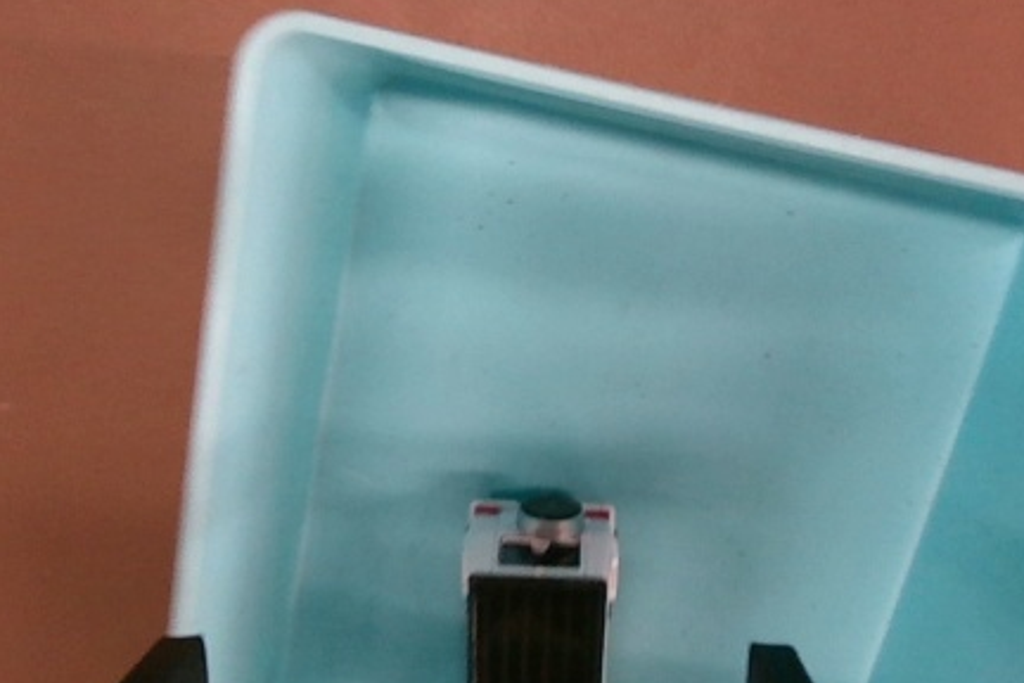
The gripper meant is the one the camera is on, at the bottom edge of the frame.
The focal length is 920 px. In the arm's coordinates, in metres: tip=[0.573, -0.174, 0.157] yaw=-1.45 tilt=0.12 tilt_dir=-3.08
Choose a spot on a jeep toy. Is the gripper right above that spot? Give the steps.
Jeep toy: pixel (541, 658)
Spot straight below the gripper: (513, 399)
Gap right in the image ≈ 0.009 m
Gap up in the image ≈ -0.062 m
Image right, in the arm's axes = (cos(yaw), sin(yaw)) = (cos(-1.45), sin(-1.45)) = (0.121, -0.993)
Image up, in the arm's axes = (-sin(yaw), cos(yaw)) = (0.993, 0.121)
Move = gap right * image right + gap up * image up = 0.009 * (0.121, -0.993) + (-0.062) * (0.993, 0.121) = (-0.060, -0.016) m
Target = tip + move = (0.573, -0.174) + (-0.060, -0.016) = (0.513, -0.190) m
Length of the move = sqrt((-0.060)^2 + (-0.016)^2) = 0.062 m
Lined up (within 0.02 m)? 0.062 >= 0.02, so no
